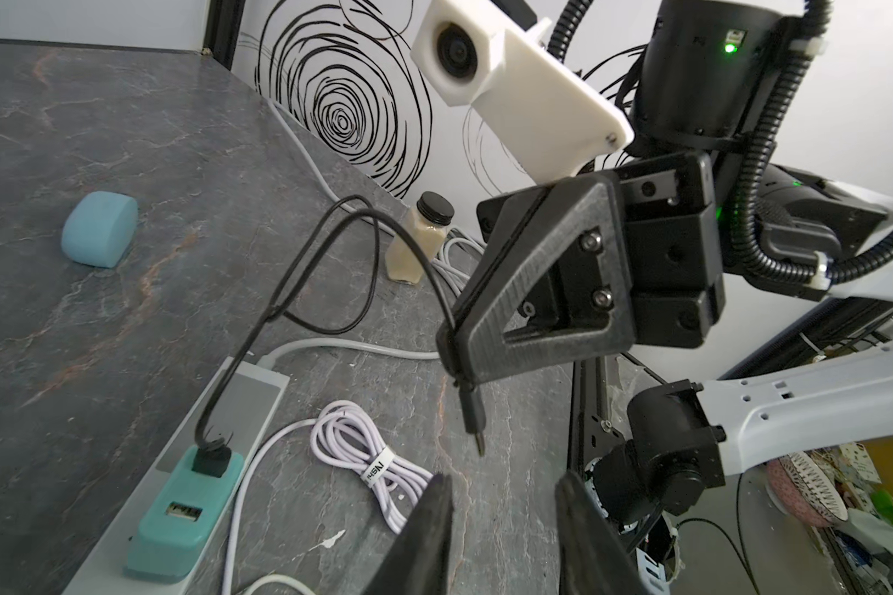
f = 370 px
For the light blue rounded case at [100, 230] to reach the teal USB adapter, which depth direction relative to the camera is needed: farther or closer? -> closer
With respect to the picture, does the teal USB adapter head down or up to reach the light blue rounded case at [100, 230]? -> up
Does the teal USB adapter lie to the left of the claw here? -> yep
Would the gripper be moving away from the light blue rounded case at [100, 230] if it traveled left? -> nope
